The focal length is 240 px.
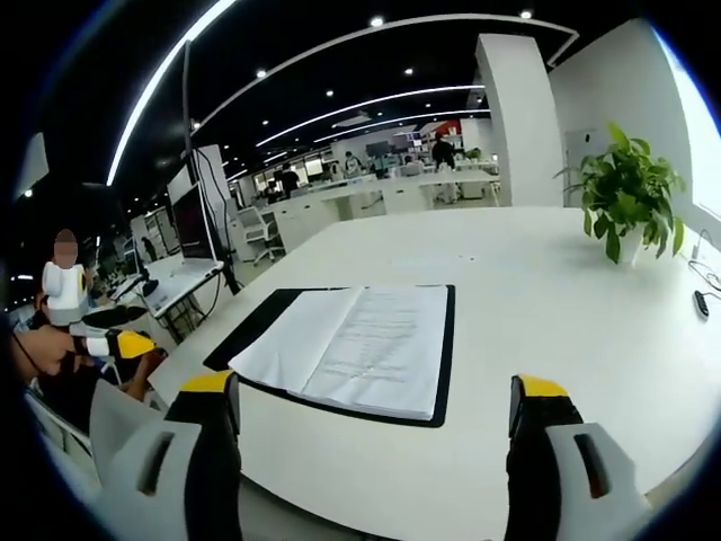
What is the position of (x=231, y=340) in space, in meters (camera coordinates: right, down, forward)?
(-0.322, 0.152, 0.471)

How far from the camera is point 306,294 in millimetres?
593

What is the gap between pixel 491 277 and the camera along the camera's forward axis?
0.483 m

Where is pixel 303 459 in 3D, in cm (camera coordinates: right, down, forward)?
(-8.0, 22.2, 21.6)

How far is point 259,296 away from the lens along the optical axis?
25.47 inches

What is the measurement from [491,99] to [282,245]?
3.496 meters

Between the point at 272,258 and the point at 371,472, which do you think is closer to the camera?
the point at 371,472

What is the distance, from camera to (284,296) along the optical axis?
61.2 centimetres

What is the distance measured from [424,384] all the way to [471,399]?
65mm

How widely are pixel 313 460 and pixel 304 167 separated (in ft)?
20.465

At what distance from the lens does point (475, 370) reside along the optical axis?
0.944ft

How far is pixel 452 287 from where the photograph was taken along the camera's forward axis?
1.583ft

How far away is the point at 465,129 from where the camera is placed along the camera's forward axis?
512.1 centimetres

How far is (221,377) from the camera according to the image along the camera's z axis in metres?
0.083

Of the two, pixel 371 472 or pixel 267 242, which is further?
pixel 267 242

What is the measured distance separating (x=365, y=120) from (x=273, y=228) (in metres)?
4.139

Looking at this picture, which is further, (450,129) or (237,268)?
(450,129)

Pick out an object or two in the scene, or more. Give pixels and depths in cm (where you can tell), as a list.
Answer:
- folder [350,344]: 37.9 cm
- potted plant [625,186]
